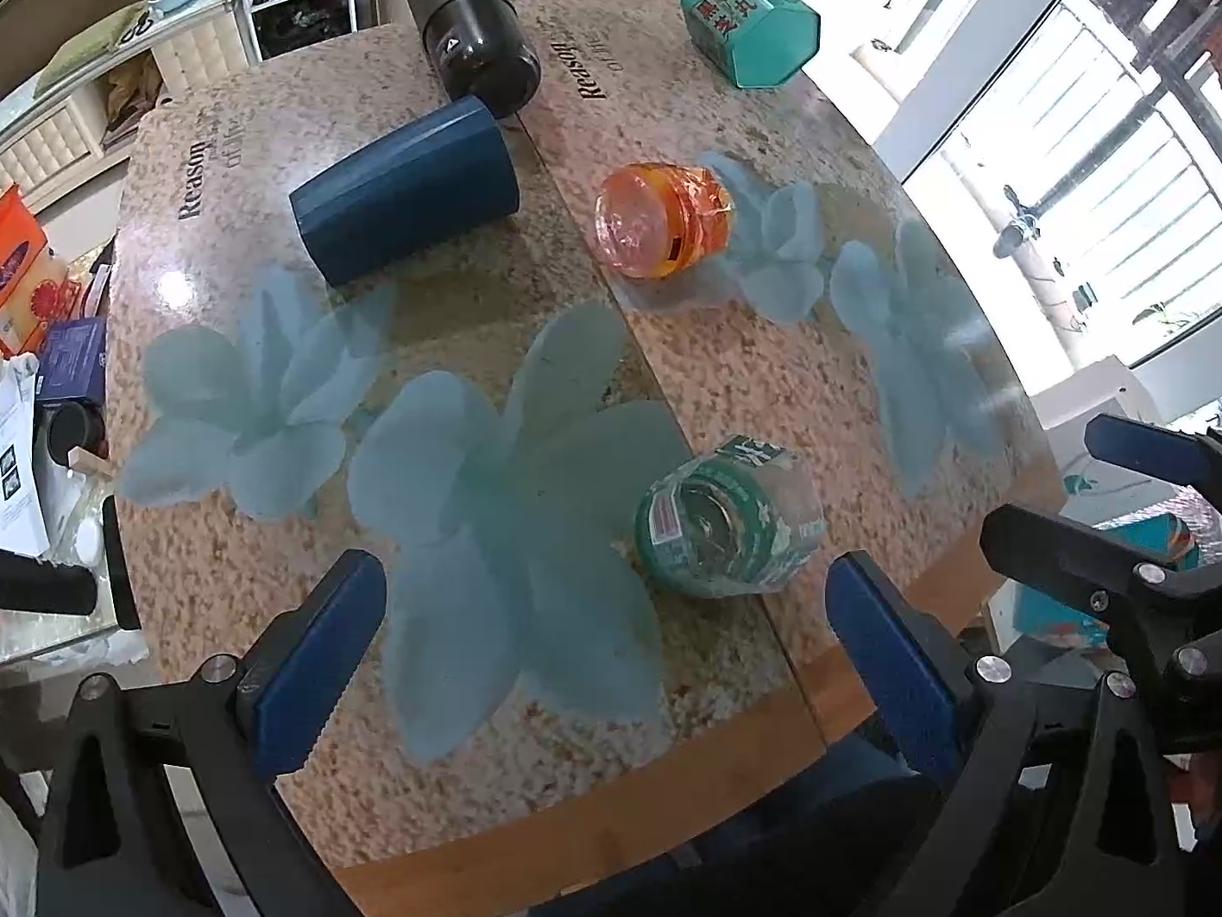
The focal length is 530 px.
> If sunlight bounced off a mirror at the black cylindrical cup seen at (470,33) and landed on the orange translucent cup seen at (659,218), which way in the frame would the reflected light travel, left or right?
right
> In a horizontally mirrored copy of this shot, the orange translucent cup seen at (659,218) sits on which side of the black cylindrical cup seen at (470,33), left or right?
left
